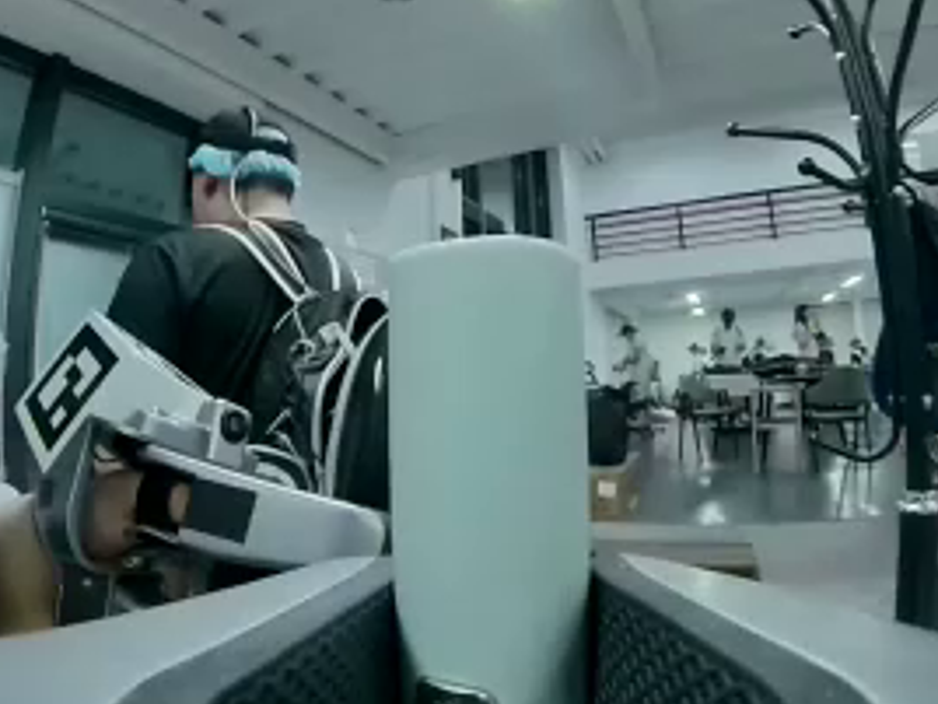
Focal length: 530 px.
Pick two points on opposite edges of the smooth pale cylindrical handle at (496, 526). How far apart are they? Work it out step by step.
True size ≈ 3.5 cm
Edge pixels: (393, 529), (589, 524)
Apparent size = √((589 - 393)² + (529 - 524)²) = 196 px
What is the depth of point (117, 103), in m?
2.147
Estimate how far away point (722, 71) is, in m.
2.800
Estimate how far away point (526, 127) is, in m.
3.294
